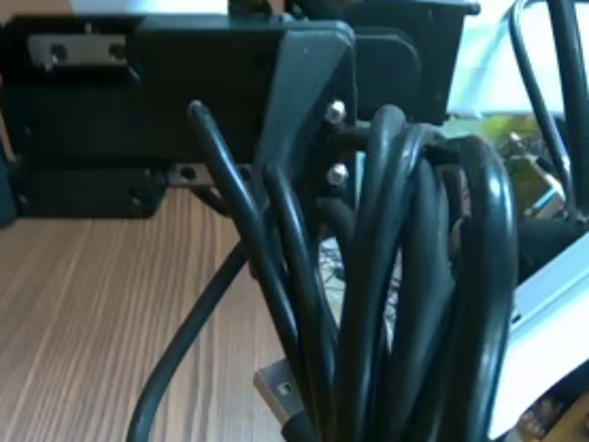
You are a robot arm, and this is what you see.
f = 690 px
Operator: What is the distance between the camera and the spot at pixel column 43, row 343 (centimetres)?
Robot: It's 53.7 centimetres away.
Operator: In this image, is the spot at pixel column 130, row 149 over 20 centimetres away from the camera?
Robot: yes
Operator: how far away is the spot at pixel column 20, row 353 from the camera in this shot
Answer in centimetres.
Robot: Roughly 52.0 centimetres from the viewpoint.
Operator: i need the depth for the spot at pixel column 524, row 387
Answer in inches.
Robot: The spot at pixel column 524, row 387 sits about 16.9 inches away.
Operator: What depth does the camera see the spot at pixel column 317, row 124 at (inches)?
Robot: 7.6 inches or so.
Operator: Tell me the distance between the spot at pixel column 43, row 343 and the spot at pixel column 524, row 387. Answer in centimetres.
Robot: About 35.2 centimetres, straight-line.
